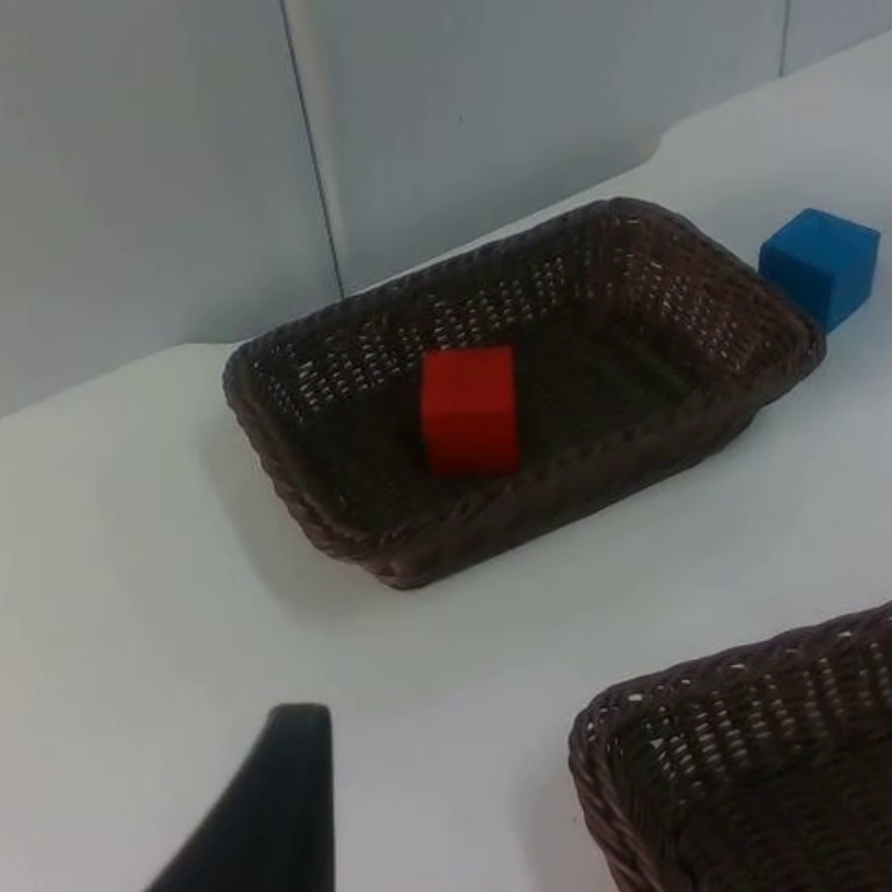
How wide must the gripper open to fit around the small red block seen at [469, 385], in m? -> About 0.049 m across.
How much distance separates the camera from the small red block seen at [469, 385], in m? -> It's 0.609 m away.
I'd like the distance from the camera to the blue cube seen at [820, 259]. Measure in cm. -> That's 67.0 cm.
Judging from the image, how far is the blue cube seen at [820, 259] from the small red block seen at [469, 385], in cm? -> roughly 23.2 cm
